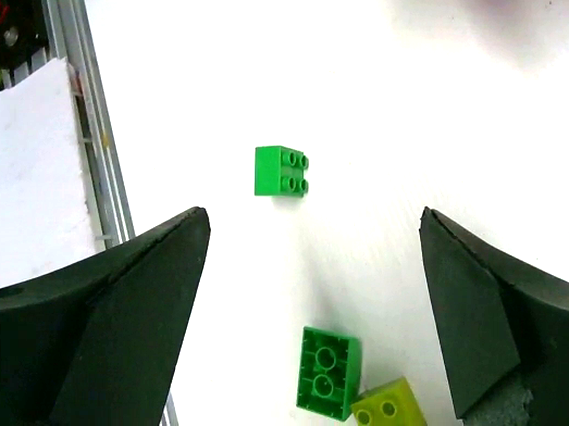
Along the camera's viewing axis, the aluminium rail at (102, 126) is 384 millimetres out.
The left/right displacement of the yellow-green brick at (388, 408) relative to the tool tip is 38 millimetres right.
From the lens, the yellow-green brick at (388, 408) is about 235 millimetres away.
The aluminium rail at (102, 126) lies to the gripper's left.
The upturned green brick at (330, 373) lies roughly 143 millimetres from the fingertips.
